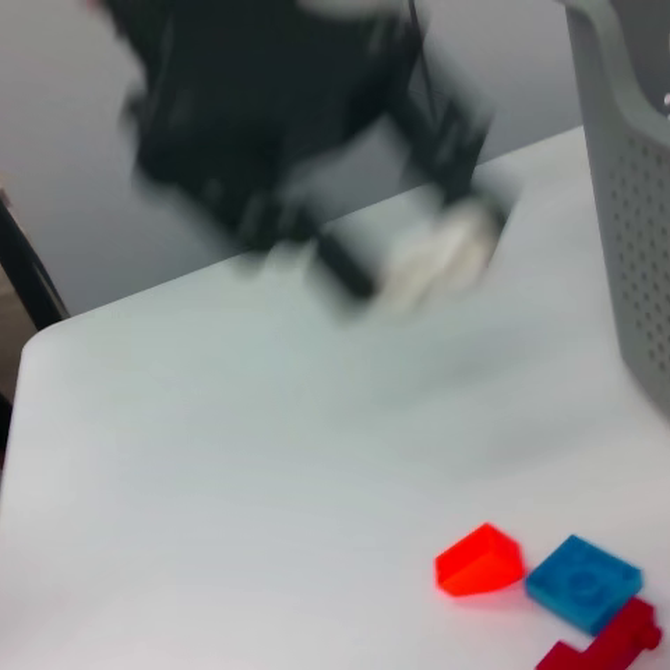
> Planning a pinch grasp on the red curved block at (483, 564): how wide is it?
2.3cm
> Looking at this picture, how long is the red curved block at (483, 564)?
3.7cm
